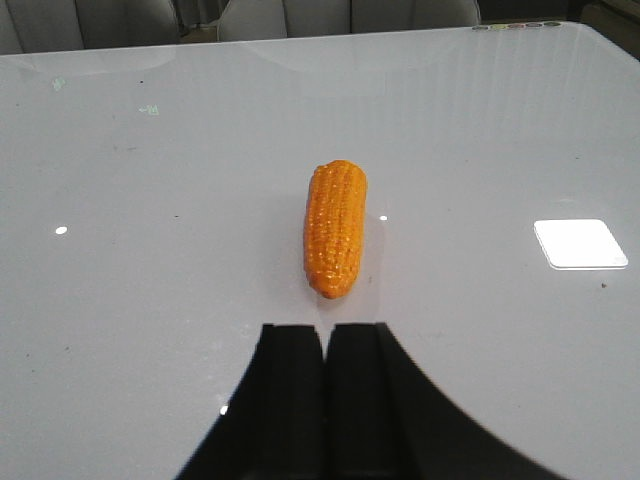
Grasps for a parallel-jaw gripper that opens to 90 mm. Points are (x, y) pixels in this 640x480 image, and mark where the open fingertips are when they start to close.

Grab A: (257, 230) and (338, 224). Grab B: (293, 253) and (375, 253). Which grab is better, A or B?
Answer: B

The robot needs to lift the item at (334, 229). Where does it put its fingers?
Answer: [[293, 237], [378, 238]]

